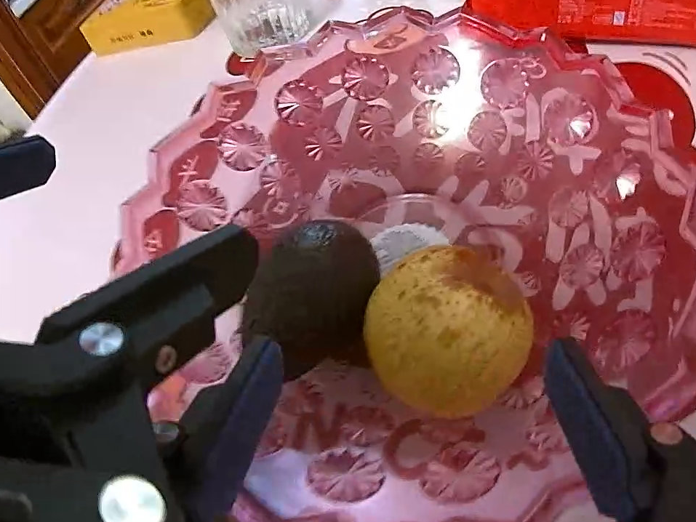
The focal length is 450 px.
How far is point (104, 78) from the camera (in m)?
0.396
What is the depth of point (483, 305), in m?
0.152
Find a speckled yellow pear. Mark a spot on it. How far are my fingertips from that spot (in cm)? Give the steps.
Where the fingertips would meet: at (416, 347), depth ≈ 12.9 cm
Speckled yellow pear: at (449, 328), depth ≈ 14.8 cm
Forward = object depth - fingertip depth = 14.8 - 12.9 = 1.9 cm
Right of the fingertips ≈ 1.1 cm
Down from the fingertips ≈ -0.1 cm
Total distance = √(forward² + right² + down²) = √(1.9² + 1.1² + (-0.1)²) = 2.2 cm
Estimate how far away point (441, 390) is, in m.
0.150
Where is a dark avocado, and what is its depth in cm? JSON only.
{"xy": [313, 296], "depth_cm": 17.7}
